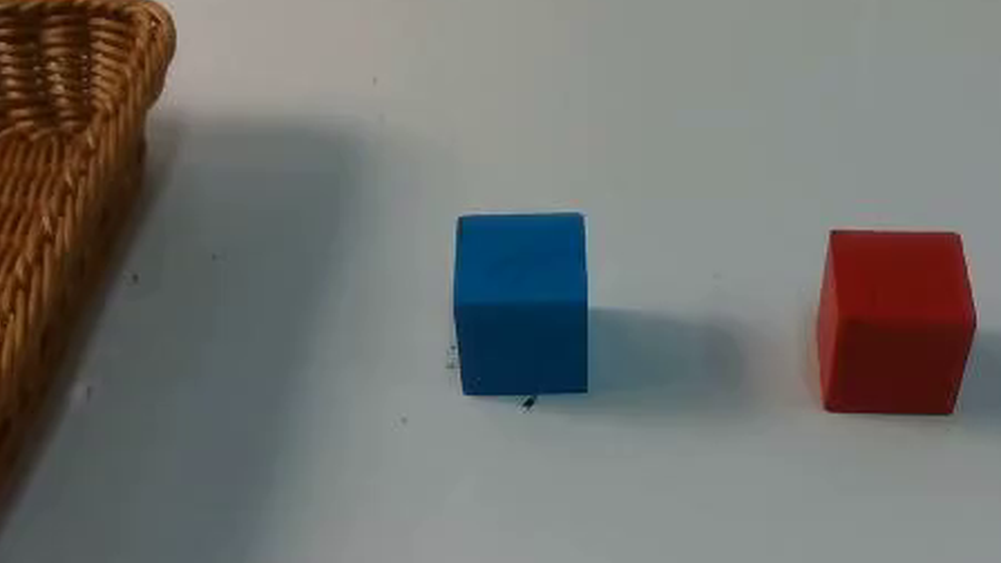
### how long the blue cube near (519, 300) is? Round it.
7 centimetres

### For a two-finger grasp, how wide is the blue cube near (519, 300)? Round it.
5 centimetres

